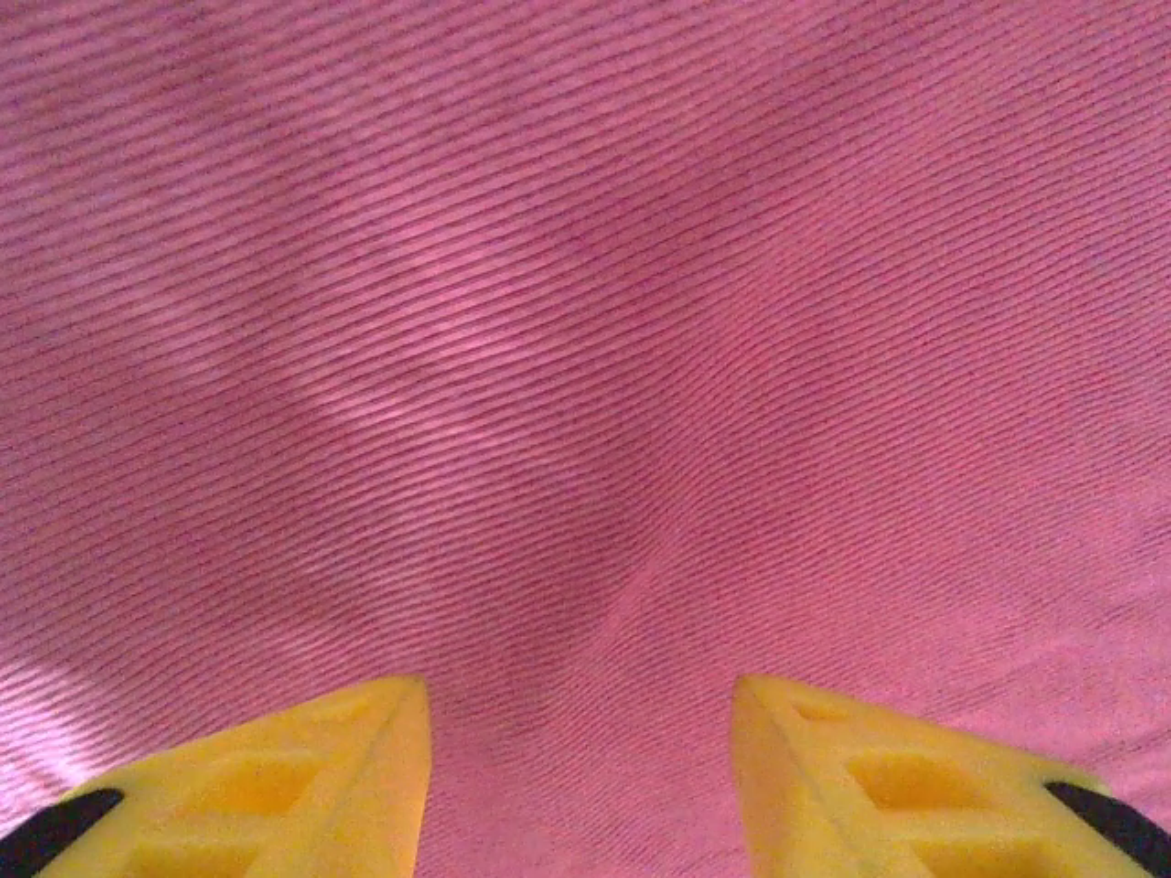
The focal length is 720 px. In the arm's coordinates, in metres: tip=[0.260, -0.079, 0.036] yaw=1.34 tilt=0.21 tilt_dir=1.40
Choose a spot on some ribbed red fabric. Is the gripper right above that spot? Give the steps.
Ribbed red fabric: pixel (579, 361)
Going straight down, the gripper lands at: (550, 608)
Offset right in the picture ~ 0.005 m
Offset up in the picture ~ 0.041 m
Picture right, in the arm's axes = (cos(yaw), sin(yaw)) = (cos(1.34), sin(1.34)) = (0.229, 0.973)
Picture up, in the arm's axes = (-sin(yaw), cos(yaw)) = (-0.973, 0.229)
Move = offset right * picture right + offset up * picture up = 0.005 * (0.229, 0.973) + 0.041 * (-0.973, 0.229) = (-0.039, 0.014) m
Target = tip + move = (0.260, -0.079) + (-0.039, 0.014) = (0.221, -0.065) m
Length of the move = sqrt((-0.039)**2 + 0.014**2) = 0.041 m
Lined up (within 0.02 m)? 0.041 >= 0.02, so no
